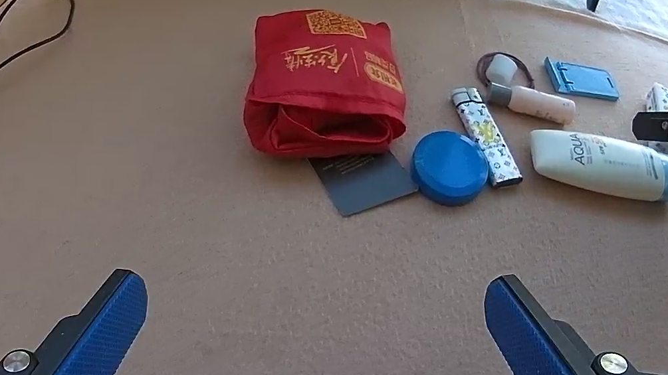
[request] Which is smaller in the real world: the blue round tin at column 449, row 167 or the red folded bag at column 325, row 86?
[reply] blue round tin
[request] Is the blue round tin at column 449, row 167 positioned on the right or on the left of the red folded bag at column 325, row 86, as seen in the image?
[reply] right
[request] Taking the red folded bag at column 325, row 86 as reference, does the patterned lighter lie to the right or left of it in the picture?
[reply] right
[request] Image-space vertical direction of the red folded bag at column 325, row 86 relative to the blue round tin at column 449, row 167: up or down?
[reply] up
